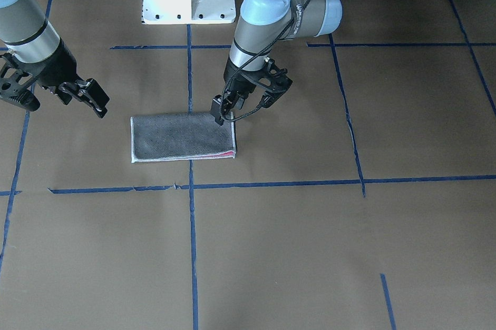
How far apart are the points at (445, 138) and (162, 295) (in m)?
0.78
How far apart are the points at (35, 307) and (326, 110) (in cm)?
78.5
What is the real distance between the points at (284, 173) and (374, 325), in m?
0.35
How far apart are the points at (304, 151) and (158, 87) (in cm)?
40.3
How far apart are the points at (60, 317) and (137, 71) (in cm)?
59.2
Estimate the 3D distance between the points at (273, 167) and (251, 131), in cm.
10.5
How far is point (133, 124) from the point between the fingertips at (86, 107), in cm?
15.8
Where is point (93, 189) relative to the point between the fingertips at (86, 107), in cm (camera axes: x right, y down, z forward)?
-1.4, 17.7, 8.2
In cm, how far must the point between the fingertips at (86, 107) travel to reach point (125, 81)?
22.5
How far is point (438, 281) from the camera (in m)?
0.77
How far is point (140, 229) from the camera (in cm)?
79.0
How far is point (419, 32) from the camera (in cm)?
106.1
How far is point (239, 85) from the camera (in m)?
0.74
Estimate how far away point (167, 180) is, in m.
0.84
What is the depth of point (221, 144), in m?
0.88
